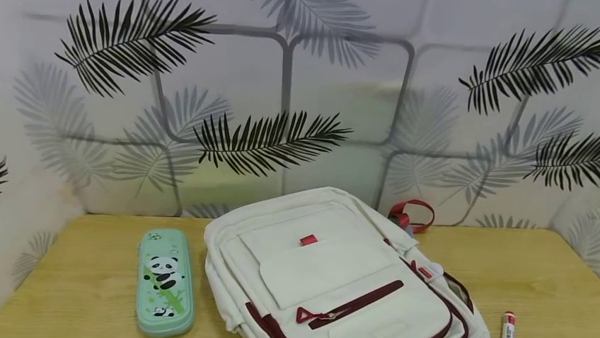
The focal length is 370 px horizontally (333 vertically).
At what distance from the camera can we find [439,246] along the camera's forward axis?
72.6 cm

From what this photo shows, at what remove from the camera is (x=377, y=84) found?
0.60 meters

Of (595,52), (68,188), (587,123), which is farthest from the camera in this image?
(68,188)

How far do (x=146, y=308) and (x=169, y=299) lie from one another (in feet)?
0.10

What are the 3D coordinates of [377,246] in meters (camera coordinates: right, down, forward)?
(0.129, 0.143, 0.593)

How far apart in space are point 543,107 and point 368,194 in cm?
33.9

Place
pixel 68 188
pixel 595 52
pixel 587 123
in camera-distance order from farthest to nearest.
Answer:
pixel 68 188
pixel 587 123
pixel 595 52

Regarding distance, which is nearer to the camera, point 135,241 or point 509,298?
point 509,298

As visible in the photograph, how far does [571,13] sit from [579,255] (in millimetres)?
500

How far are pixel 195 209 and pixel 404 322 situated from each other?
0.47 m

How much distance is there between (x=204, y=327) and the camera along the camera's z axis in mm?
517

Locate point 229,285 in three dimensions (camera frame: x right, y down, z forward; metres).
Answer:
(-0.100, 0.181, 0.505)

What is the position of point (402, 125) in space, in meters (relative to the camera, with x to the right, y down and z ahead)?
(0.177, -0.082, 0.637)

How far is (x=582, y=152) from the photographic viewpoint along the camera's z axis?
2.148 ft

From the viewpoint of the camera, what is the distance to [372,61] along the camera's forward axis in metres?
0.58

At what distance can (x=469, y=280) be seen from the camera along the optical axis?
637mm

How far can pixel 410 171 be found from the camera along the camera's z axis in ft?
2.23

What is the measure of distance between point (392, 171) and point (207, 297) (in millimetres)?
411

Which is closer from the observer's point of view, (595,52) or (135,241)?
(595,52)

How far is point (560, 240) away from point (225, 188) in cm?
70.7

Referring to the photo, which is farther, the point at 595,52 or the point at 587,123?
the point at 587,123

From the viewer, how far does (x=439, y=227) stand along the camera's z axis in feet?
2.51

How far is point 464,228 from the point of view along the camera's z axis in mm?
765
